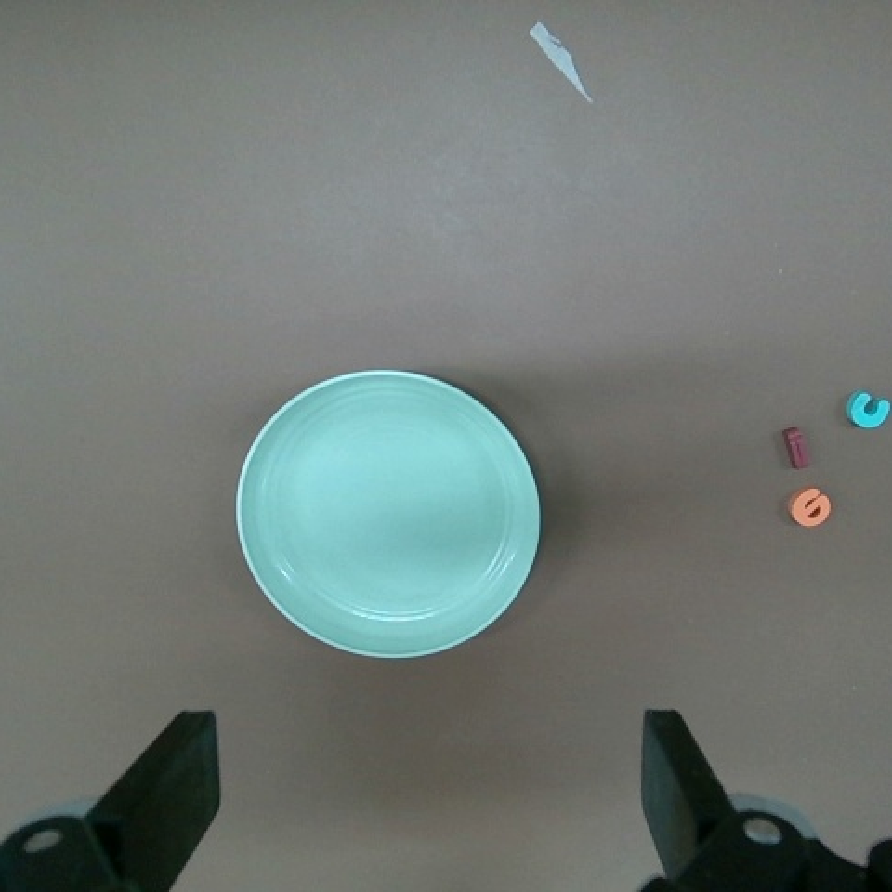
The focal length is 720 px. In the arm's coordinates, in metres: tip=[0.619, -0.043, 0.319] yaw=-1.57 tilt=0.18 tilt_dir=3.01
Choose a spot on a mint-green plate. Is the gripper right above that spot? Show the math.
Mint-green plate: pixel (387, 493)
Spot straight below the gripper: (472, 421)
Gap right in the picture ≈ -0.059 m
Gap up in the picture ≈ -0.050 m
Picture right, in the arm's axes = (cos(yaw), sin(yaw)) = (cos(-1.57), sin(-1.57)) = (0.001, -1.000)
Picture up, in the arm's axes = (-sin(yaw), cos(yaw)) = (1.000, 0.001)
Move = gap right · picture right + gap up · picture up = -0.059 · (0.001, -1.000) + (-0.050) · (1.000, 0.001) = (-0.050, 0.059) m
New position = tip + move = (0.619, -0.043) + (-0.050, 0.059) = (0.569, 0.016) m
Length of the move = √((-0.050)² + 0.059²) = 0.077 m
Lined up (within 0.02 m)? 0.077 ≥ 0.02, so no
